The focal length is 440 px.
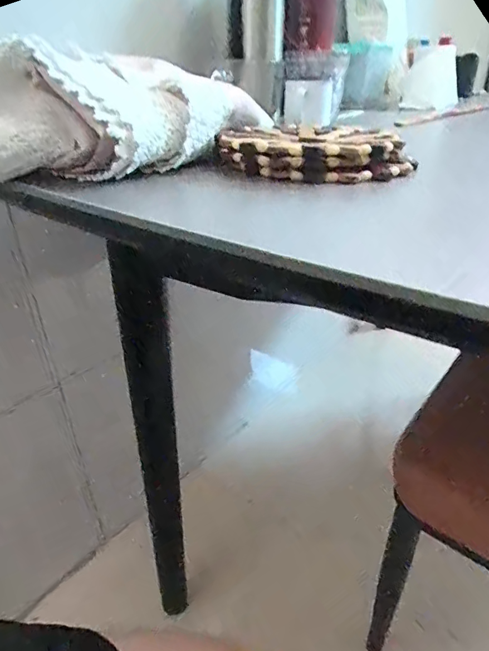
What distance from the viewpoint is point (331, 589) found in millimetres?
773

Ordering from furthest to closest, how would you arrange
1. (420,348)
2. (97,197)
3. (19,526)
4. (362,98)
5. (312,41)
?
(420,348) → (362,98) → (312,41) → (19,526) → (97,197)

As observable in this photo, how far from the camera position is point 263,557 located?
2.626 ft

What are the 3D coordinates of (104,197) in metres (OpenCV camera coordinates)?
(-0.114, -0.104, 0.358)

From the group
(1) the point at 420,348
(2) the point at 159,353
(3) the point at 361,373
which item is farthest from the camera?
(3) the point at 361,373

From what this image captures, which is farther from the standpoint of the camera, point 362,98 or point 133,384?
point 362,98

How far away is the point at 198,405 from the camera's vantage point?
1321 mm

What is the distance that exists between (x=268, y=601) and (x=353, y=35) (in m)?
1.088

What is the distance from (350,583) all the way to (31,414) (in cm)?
60.6

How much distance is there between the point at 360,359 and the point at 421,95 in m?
0.867

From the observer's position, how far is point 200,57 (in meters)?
0.650

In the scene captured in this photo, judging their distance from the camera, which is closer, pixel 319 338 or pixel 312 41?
pixel 312 41

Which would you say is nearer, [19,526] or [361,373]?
[19,526]

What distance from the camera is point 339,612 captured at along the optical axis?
0.755 metres

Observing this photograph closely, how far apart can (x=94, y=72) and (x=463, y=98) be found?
936mm

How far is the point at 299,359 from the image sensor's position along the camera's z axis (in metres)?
1.381

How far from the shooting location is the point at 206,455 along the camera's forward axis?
3.925 feet

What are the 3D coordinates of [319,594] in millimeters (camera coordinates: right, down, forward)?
(132, 471, 771)

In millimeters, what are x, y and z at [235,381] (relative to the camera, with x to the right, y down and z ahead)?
(-26, 168, 1325)

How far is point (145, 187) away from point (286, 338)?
0.983 metres

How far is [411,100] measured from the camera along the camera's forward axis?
941mm

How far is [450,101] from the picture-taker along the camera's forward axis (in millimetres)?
962

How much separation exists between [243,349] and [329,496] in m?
0.526
